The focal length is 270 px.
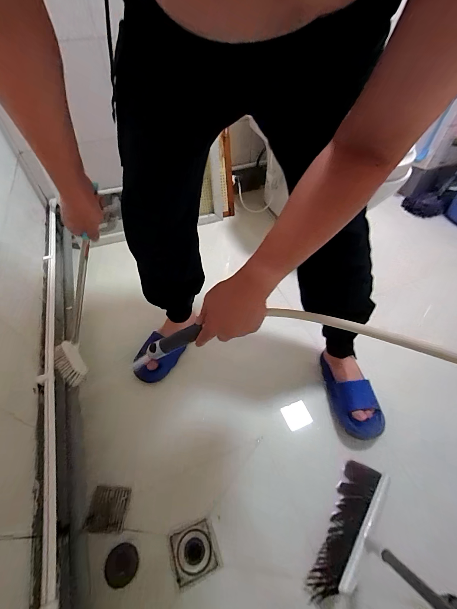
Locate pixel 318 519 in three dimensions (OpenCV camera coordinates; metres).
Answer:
(0.225, 0.540, 0.676)

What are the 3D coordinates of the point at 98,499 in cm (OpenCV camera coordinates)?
(-32.5, 48.9, 67.5)

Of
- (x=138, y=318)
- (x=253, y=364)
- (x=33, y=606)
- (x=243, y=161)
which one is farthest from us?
(x=243, y=161)

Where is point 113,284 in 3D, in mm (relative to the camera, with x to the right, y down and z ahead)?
(-402, -71, 944)

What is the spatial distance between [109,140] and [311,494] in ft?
4.558

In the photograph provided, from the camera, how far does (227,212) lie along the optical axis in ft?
4.795

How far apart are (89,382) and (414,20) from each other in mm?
972

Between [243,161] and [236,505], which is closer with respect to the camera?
[236,505]

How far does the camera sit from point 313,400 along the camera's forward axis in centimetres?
87.7

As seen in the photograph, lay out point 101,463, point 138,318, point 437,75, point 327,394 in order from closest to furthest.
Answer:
1. point 437,75
2. point 101,463
3. point 327,394
4. point 138,318

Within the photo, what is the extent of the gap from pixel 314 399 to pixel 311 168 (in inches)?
28.75

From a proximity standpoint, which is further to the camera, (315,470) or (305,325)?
(305,325)

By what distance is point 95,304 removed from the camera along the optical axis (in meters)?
0.914

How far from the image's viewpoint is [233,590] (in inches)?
22.89

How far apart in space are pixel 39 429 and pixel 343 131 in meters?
0.809

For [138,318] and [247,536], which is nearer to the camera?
[247,536]

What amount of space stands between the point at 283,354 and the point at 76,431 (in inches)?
27.46

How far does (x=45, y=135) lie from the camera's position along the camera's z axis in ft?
1.231

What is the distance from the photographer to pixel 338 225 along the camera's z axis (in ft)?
1.177

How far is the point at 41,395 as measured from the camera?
0.668m

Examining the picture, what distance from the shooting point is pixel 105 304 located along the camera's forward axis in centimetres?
92.5

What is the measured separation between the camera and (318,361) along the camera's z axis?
36.45 inches

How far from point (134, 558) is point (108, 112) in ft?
4.582
